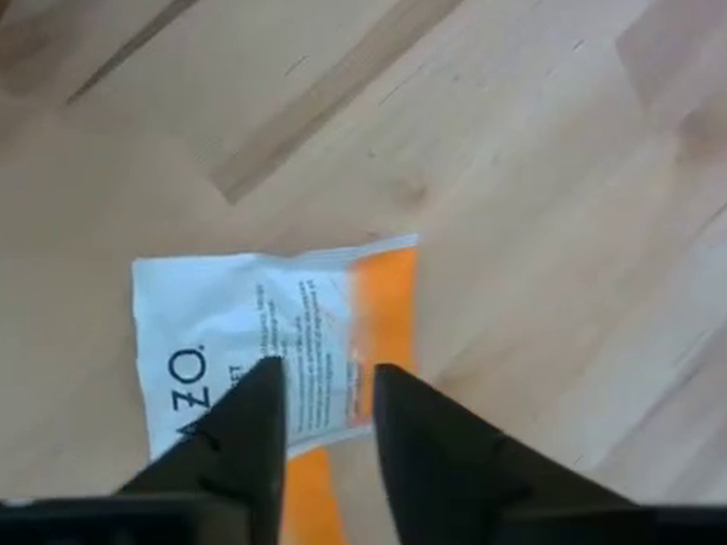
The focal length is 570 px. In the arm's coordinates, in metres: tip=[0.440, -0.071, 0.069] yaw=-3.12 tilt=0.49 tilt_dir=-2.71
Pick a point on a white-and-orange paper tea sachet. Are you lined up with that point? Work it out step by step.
White-and-orange paper tea sachet: at (281, 342)
Spot straight below the gripper: (239, 329)
Offset right in the picture ≈ 0.012 m
Offset up in the picture ≈ -0.004 m
Picture right, in the arm's axes = (cos(yaw), sin(yaw)) = (cos(-3.12), sin(-3.12)) = (-1.000, -0.022)
Picture up, in the arm's axes = (-sin(yaw), cos(yaw)) = (0.022, -1.000)
Move = offset right * picture right + offset up * picture up = 0.012 * (-1.000, -0.022) + (-0.004) * (0.022, -1.000) = (-0.012, 0.004) m
New position = tip + move = (0.440, -0.071) + (-0.012, 0.004) = (0.428, -0.067) m
Distance to move = sqrt((-0.012)^2 + 0.004^2) = 0.013 m
Lined up (within 0.02 m)? 0.013 < 0.02, so yes
